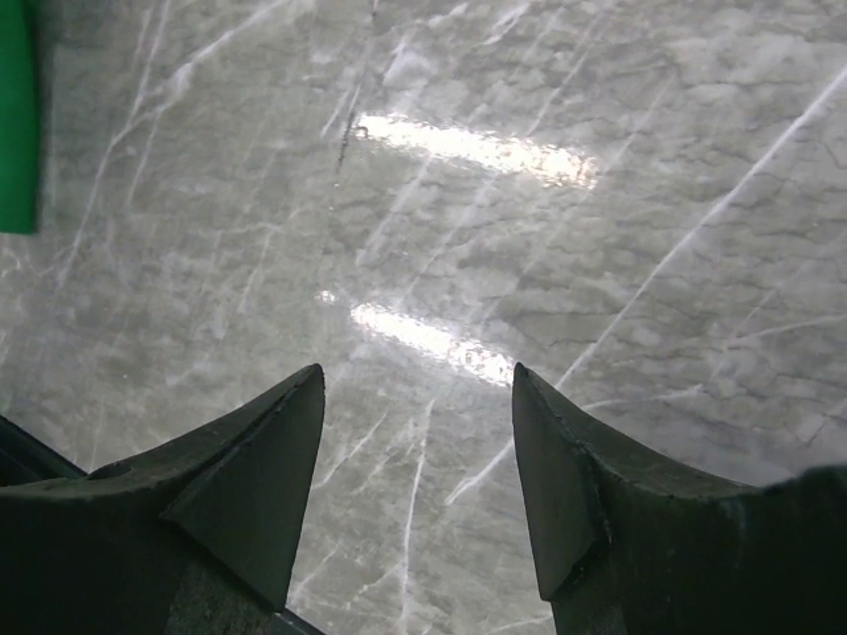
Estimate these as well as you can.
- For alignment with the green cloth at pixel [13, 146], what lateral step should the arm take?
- Estimate: 26.1 cm left.
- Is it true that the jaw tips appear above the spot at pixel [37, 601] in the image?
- Yes.
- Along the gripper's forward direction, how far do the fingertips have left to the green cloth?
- About 20.6 cm, forward only.
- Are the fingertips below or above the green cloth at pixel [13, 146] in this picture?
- The fingertips appear below the green cloth at pixel [13, 146] in the picture.
